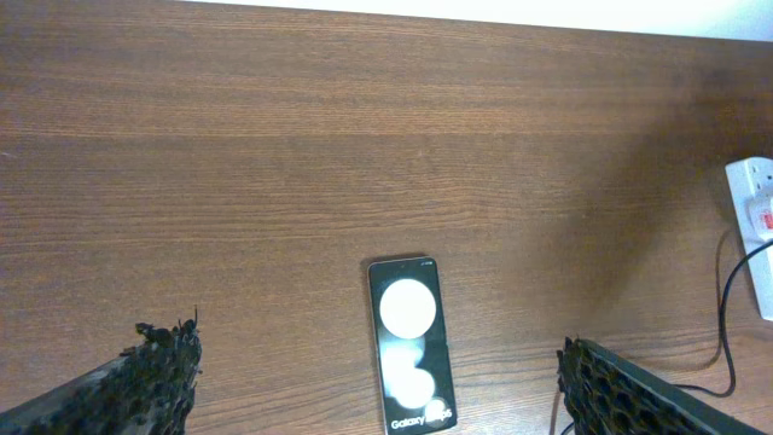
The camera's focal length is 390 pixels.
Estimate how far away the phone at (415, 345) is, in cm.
39.0
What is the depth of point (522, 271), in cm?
42.8
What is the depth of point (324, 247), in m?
0.385
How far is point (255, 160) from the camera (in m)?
0.386
